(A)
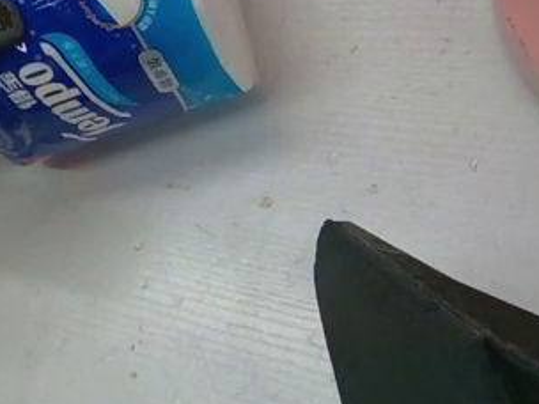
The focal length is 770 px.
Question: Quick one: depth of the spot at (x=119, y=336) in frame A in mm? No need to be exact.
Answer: 322 millimeters

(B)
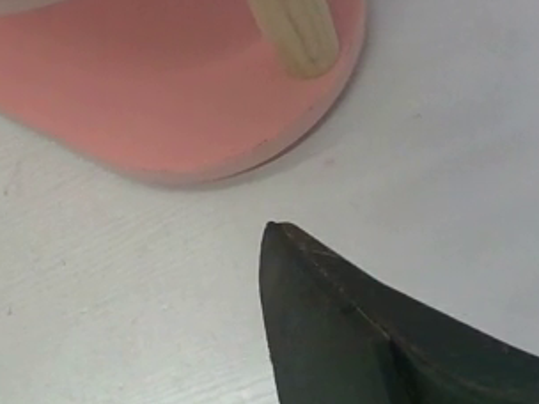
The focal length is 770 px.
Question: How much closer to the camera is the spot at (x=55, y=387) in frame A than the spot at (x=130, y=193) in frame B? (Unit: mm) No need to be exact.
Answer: 81 millimeters

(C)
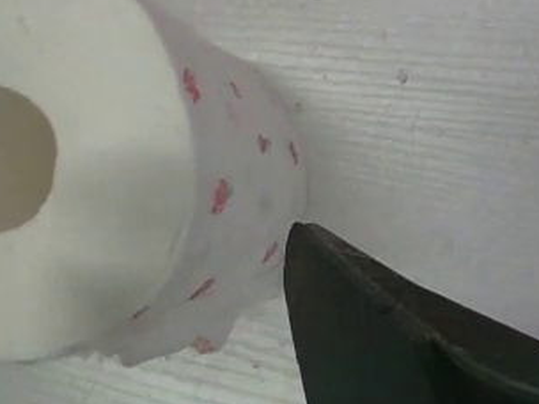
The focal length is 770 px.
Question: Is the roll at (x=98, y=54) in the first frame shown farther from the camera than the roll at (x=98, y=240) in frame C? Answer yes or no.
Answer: yes

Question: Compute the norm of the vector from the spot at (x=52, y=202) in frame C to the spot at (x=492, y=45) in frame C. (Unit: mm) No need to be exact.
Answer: 161 millimeters

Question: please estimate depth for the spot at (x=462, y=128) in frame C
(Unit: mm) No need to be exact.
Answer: 273 millimeters

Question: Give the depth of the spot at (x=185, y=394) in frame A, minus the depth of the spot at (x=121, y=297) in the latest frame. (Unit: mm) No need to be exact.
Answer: 130 millimeters

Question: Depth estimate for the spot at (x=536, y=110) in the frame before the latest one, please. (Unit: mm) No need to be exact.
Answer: 372 millimeters

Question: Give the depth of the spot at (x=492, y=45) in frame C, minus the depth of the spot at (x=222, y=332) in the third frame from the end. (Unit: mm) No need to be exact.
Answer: -43 millimeters

